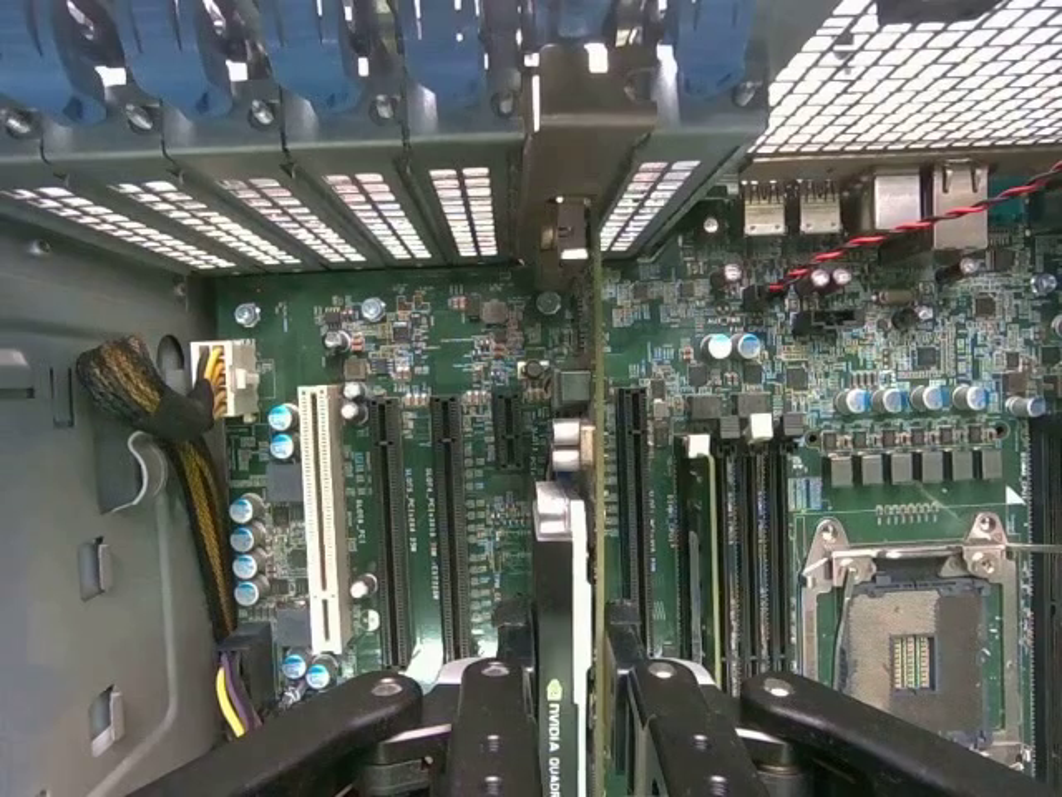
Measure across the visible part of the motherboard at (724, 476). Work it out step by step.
Physical span ≈ 27.8 cm
Endpoints: (228, 463), (1030, 485)
Apparent span = √((1030 − 228)² + (485 − 463)²) = 802 px
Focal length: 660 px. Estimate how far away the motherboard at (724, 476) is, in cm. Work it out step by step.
Distance = focal length × physical span / apparent span = 660 × 27.8 / 802 = 22.9 cm
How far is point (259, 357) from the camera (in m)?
0.220
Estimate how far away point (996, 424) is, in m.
0.225
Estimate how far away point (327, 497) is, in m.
0.209
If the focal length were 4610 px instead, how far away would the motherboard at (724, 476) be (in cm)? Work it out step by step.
Distance = focal length × physical span / apparent span = 4610 × 27.8 / 802 = 159.8 cm
